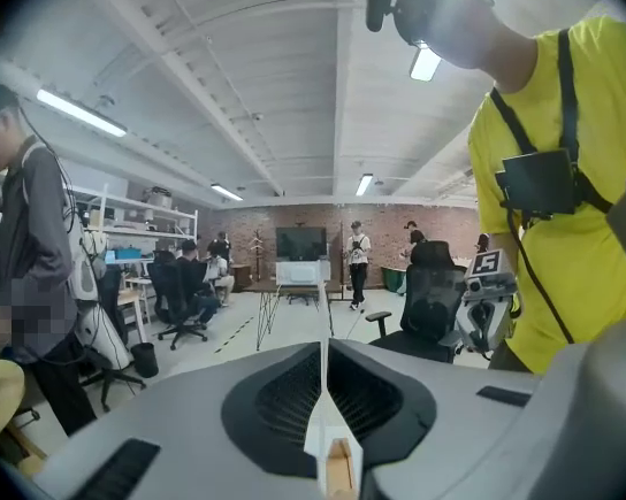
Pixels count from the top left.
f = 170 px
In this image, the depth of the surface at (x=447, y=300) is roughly 0.98 m.
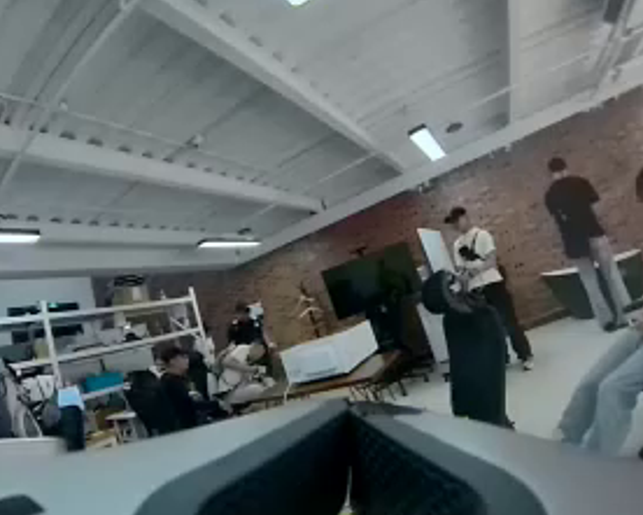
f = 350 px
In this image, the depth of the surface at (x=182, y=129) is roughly 2.71 m.
